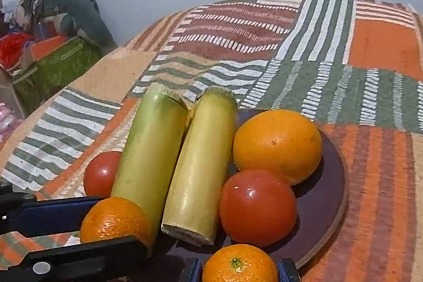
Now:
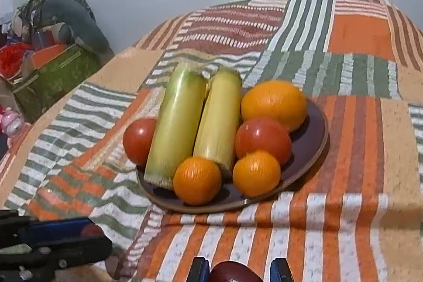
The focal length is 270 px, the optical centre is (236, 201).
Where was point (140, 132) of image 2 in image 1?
[103, 172]
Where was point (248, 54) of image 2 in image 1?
[252, 62]
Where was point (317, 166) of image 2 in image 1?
[329, 243]
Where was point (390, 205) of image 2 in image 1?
out of view
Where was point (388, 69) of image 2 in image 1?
[418, 92]
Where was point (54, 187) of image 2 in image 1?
hidden
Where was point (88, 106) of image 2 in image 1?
[68, 116]
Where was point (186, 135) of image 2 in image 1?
[154, 189]
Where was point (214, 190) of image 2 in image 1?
hidden
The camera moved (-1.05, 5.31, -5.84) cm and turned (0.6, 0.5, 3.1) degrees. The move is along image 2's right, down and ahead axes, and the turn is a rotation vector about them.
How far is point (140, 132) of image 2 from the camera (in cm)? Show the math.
Same point in image 1: (103, 172)
Lens distortion: too large to triangulate
Depth ≈ 24.1 cm
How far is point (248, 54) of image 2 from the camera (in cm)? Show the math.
Same point in image 1: (252, 62)
Lens distortion: too large to triangulate
Depth ≈ 40.9 cm
